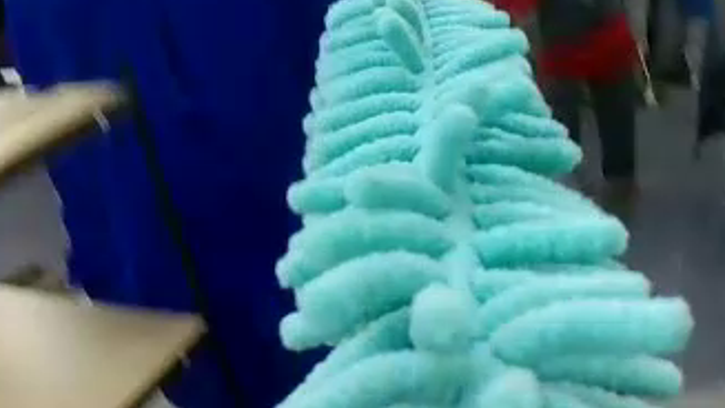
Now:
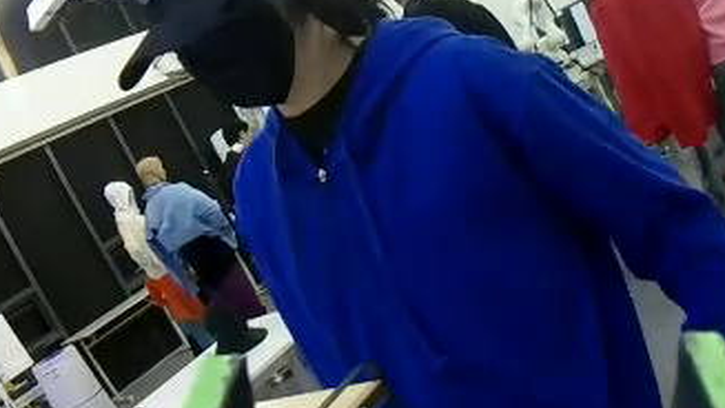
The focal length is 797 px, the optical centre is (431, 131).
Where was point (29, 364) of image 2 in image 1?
out of view
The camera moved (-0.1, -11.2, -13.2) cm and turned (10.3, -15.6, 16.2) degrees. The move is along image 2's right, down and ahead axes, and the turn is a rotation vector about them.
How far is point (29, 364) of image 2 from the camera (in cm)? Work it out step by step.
In image 1: out of view, so can't triangulate
Depth ≈ 492.0 cm
